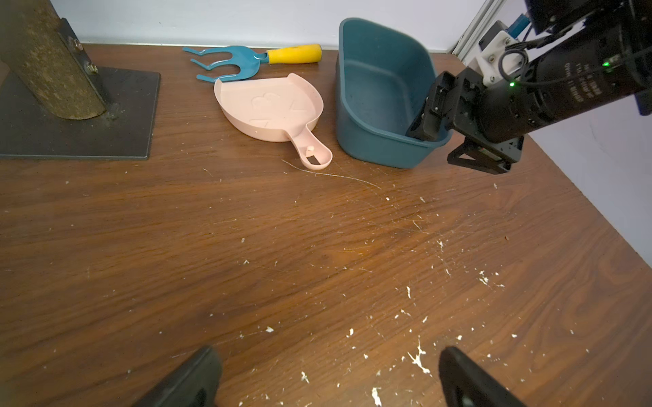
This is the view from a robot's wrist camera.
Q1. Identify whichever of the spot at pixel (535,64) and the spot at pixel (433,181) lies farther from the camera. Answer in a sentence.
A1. As for the spot at pixel (535,64) and the spot at pixel (433,181), the farther away is the spot at pixel (433,181).

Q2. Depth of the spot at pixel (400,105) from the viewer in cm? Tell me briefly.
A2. The depth of the spot at pixel (400,105) is 43.9 cm.

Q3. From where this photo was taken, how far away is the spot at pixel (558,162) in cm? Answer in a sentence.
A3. Judging by eye, the spot at pixel (558,162) is 50.5 cm from the camera.

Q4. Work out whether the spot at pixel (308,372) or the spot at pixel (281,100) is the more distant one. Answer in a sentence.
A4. Checking the spot at pixel (308,372) against the spot at pixel (281,100), the farther from the camera turns out to be the spot at pixel (281,100).

